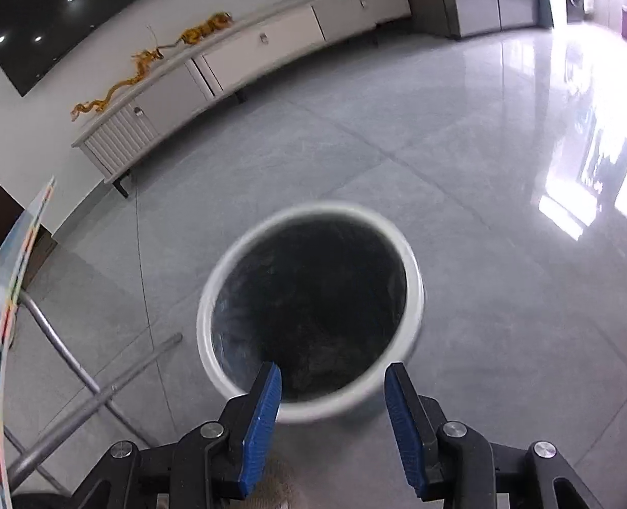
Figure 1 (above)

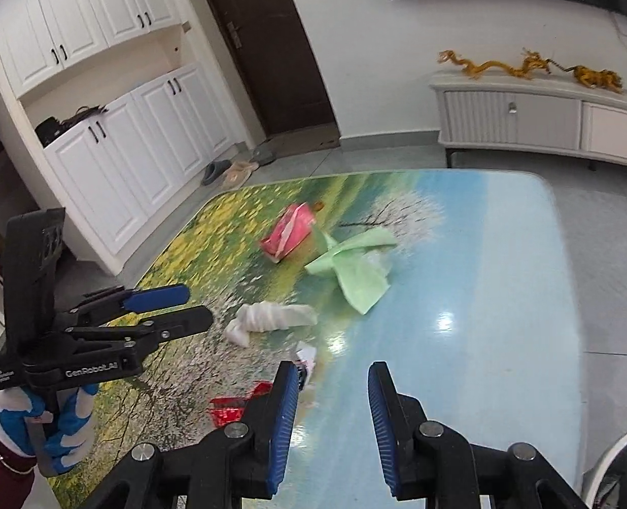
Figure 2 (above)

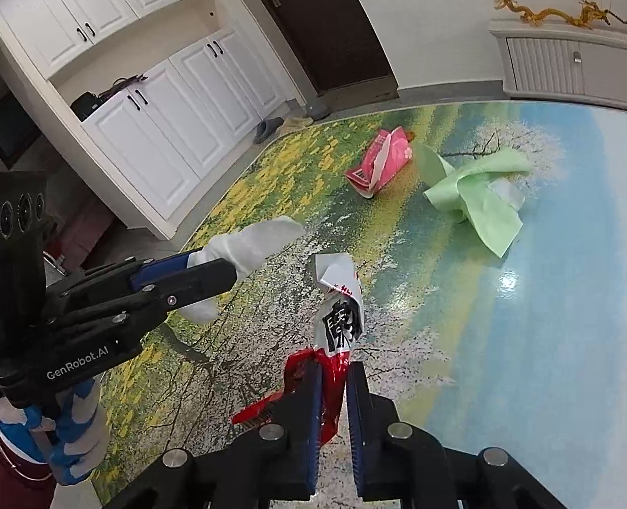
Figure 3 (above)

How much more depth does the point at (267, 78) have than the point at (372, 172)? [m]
1.995
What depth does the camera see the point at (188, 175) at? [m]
1.875
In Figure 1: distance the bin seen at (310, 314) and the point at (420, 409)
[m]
0.399
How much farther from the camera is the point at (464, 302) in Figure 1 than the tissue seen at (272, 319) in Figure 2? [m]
0.235
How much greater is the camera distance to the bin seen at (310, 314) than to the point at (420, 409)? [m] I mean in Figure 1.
0.395
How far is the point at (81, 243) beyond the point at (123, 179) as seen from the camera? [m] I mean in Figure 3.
1.032
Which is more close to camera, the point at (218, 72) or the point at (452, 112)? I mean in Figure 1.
point at (452, 112)
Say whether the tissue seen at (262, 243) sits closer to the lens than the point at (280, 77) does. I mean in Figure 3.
Yes.
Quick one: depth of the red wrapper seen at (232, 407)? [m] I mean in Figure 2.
0.214
